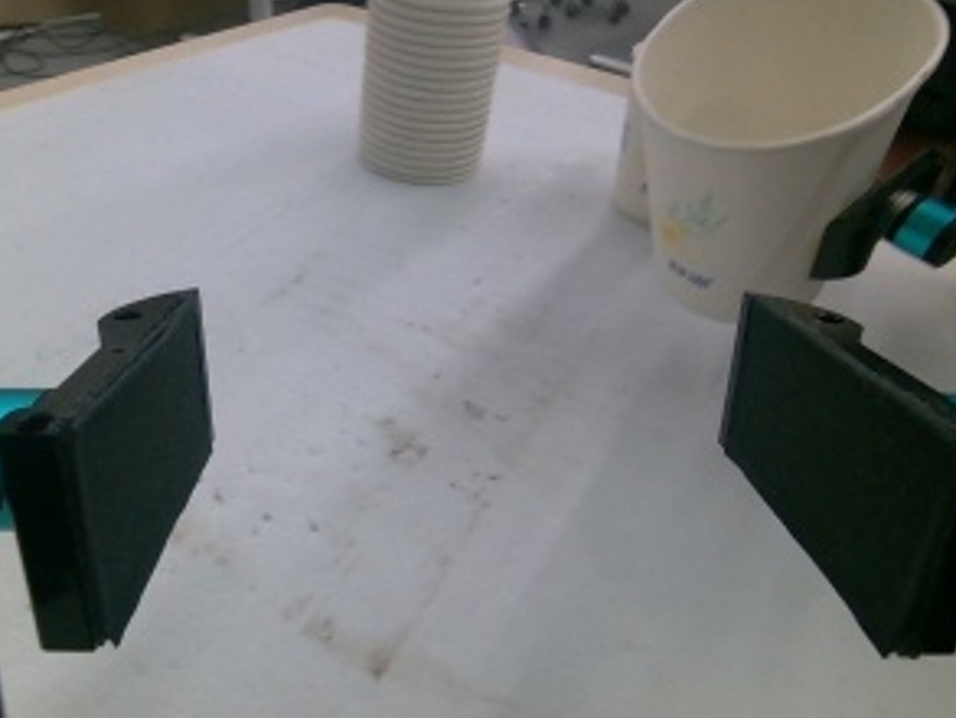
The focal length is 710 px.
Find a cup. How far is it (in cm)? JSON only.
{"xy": [787, 63], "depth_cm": 20.0}
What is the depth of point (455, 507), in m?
0.217
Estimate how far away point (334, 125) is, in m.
0.444
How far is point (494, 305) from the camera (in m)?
0.306
